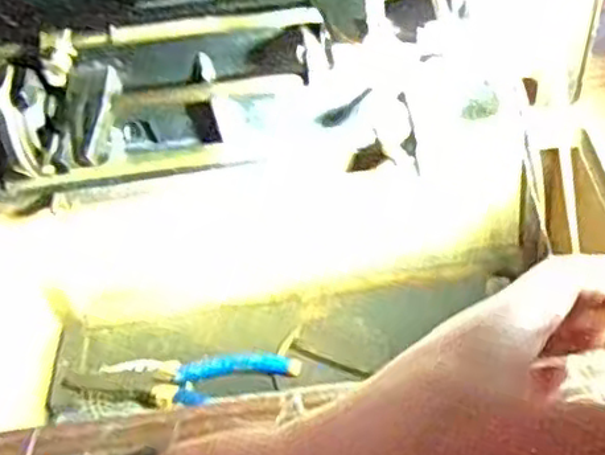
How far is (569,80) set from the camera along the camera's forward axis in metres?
0.517

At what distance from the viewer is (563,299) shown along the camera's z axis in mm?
319

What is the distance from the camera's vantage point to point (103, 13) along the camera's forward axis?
17.38 inches

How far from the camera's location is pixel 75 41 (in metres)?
0.452

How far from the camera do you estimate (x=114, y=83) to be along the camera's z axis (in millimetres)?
499

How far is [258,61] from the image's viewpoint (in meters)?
0.490

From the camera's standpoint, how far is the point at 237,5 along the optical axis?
17.24 inches

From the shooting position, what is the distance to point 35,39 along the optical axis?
0.450 metres

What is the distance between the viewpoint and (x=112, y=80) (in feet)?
1.635
